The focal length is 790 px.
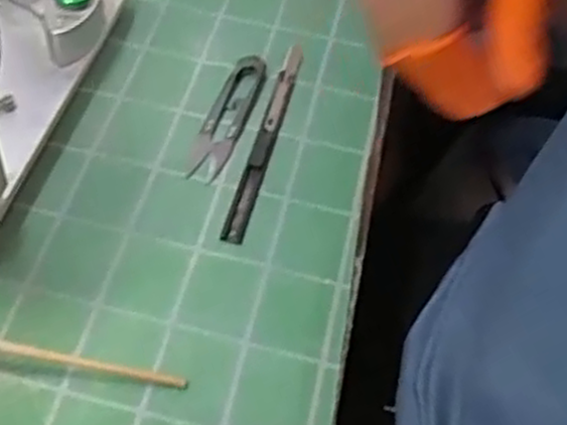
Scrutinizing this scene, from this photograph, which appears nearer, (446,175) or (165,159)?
(165,159)

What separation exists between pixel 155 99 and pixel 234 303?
0.491 ft

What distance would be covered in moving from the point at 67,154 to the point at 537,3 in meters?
0.262

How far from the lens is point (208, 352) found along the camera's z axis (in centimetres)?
38.1

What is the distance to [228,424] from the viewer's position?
0.359 m

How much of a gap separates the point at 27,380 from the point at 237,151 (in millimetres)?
176

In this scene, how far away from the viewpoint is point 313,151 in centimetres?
46.6

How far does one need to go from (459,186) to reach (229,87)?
0.241 metres

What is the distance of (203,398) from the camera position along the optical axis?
1.202 feet

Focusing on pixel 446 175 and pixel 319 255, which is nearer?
pixel 319 255

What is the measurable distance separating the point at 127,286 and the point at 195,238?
0.047 metres

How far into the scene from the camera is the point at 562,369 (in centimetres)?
33.0

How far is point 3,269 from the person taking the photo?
39.3 cm

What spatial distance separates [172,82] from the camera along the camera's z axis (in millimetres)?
490

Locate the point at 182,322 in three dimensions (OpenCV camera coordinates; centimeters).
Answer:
(-5.0, 5.5, 38.8)

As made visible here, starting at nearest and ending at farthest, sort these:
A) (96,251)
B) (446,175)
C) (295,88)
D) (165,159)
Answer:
(96,251)
(165,159)
(295,88)
(446,175)

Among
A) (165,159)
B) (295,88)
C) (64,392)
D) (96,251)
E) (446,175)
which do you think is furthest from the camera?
(446,175)

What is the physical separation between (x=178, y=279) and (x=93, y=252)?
0.048m

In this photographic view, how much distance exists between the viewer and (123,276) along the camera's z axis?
40.2 cm

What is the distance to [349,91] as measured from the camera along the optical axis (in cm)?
50.1

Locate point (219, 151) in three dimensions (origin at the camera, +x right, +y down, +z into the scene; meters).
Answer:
(-0.038, -0.035, 0.457)

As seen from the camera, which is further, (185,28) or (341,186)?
(185,28)

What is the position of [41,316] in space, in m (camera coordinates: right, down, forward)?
(-0.118, 0.051, 0.378)
